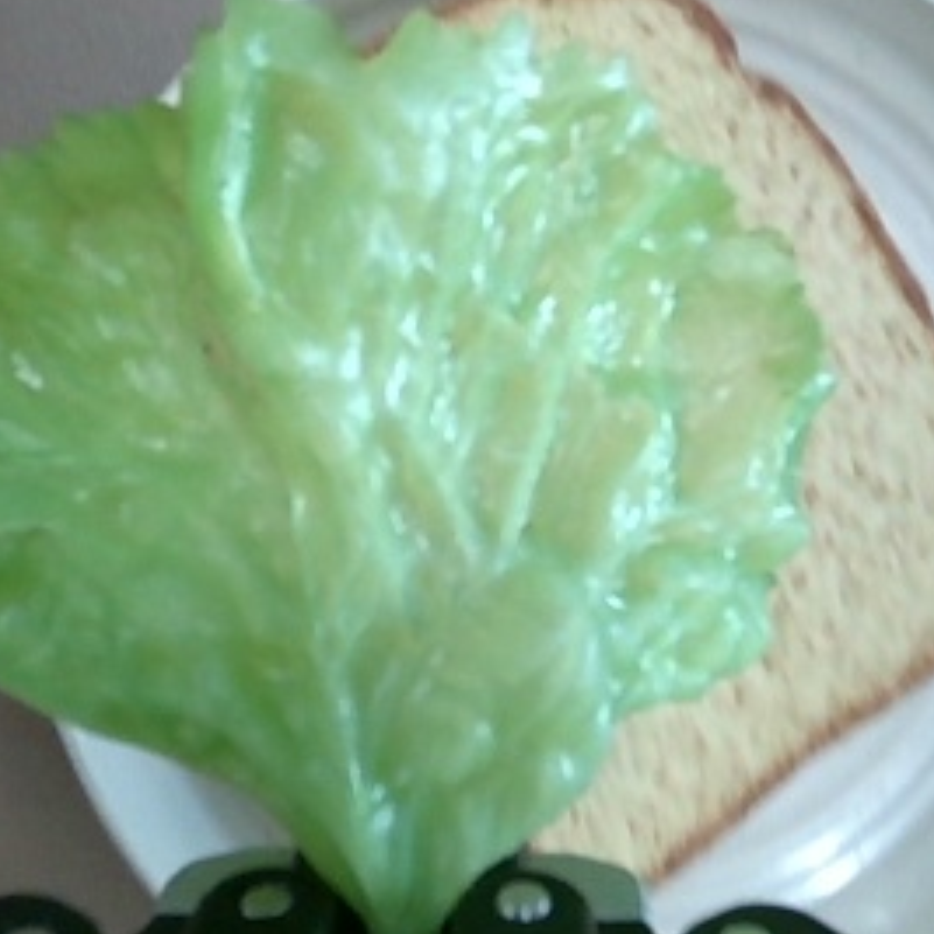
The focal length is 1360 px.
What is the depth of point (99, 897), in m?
0.224
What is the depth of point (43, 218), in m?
0.113
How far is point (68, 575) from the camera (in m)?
0.113
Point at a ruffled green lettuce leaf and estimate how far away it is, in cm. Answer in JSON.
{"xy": [313, 449], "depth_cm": 11.7}
